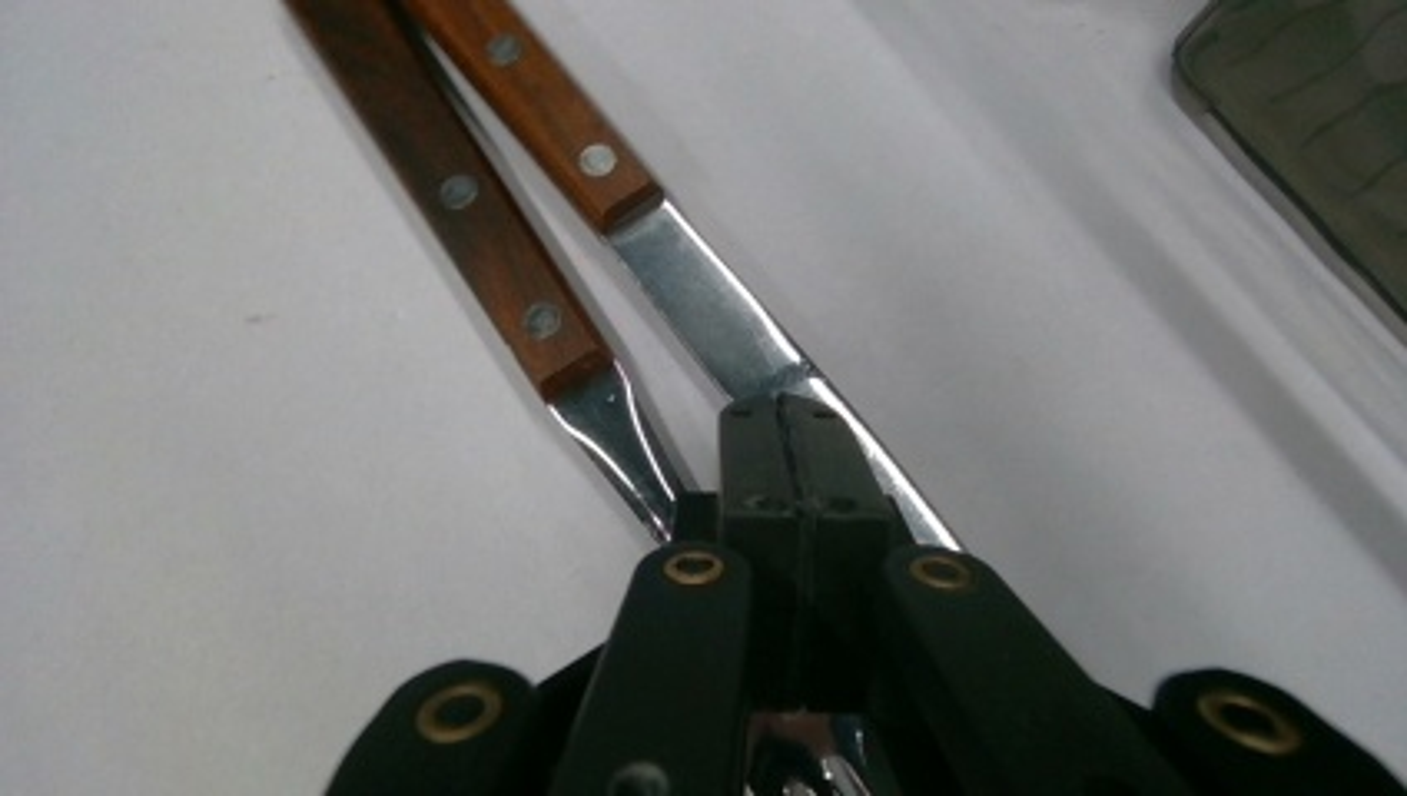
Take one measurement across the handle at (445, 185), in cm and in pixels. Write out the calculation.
Real size ≈ 1.3 cm
Edges: (419, 203), (486, 160)
Size in pixels = √((486 - 419)² + (203 - 160)²) = 80 px
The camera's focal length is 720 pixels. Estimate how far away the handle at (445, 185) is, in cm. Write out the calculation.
Depth = focal length · real size / size in pixels = 720 · 1.3 / 80 = 11.7 cm
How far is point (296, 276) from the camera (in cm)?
12.1
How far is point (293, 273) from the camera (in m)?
0.121
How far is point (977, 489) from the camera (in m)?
0.111
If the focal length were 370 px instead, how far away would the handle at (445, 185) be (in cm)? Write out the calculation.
Depth = focal length · real size / size in pixels = 370 · 1.3 / 80 = 6.0 cm
